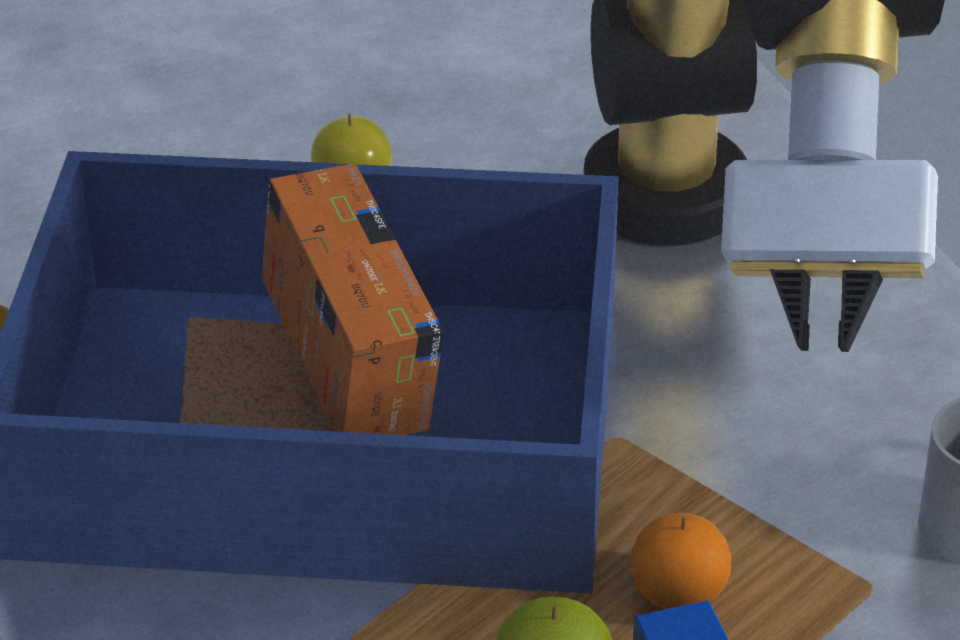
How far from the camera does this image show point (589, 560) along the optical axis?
1620mm

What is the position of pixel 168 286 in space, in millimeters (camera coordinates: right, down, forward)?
(-234, -25, 1881)

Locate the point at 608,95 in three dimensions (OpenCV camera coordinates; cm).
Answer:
(9.6, -16.8, 187.7)

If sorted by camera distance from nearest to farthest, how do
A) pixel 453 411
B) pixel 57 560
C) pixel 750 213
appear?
pixel 750 213
pixel 57 560
pixel 453 411

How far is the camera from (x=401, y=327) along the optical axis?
157.0 centimetres

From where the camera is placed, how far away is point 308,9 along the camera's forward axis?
2197mm

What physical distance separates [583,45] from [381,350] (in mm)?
657

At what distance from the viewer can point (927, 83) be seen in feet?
11.803

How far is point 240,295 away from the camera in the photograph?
6.166ft

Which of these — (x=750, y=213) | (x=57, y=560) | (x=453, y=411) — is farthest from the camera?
(x=453, y=411)

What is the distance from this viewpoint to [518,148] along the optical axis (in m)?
2.032

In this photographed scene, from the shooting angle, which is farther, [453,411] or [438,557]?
[453,411]

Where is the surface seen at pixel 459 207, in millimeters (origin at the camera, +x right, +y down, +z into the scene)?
(-15, -81, 1811)

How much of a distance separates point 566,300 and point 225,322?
0.957 ft

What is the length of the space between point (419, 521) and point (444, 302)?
294 mm

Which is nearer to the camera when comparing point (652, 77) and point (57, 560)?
point (57, 560)

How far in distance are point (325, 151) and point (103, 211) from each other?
19.6 centimetres

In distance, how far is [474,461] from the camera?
5.165 ft

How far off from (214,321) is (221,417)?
0.083m

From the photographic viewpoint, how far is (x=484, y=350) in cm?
182.8

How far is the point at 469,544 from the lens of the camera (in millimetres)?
1620

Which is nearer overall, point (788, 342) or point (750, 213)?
point (750, 213)

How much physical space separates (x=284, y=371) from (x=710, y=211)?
41.2 centimetres
